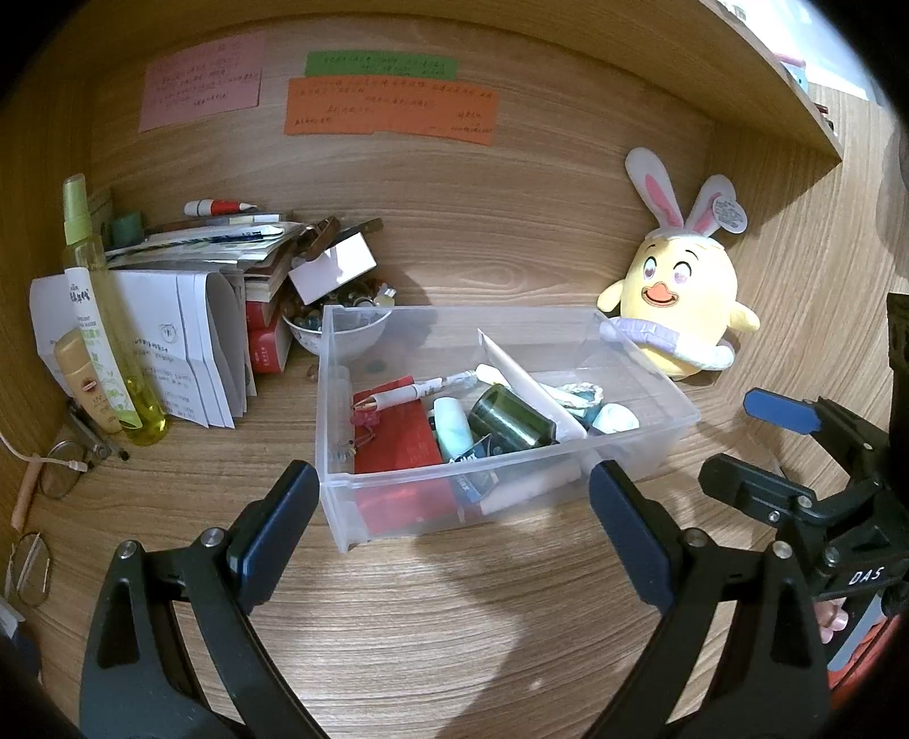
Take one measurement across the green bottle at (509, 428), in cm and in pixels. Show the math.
Actual size ≈ 3.6 cm
Edges: (498, 445), (528, 404)
Size in the image = √((528 - 498)² + (445 - 404)²) = 51 px
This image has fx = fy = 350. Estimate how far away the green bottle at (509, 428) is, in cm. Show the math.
Distance = focal length × actual size / size in the image = 350 × 3.6 / 51 = 24.7 cm
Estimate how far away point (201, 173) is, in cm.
24.2
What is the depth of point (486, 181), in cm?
32.8
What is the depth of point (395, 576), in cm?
17.6
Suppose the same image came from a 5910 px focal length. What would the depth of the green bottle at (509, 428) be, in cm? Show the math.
Distance = focal length × actual size / size in the image = 5910 × 3.6 / 51 = 417.2 cm
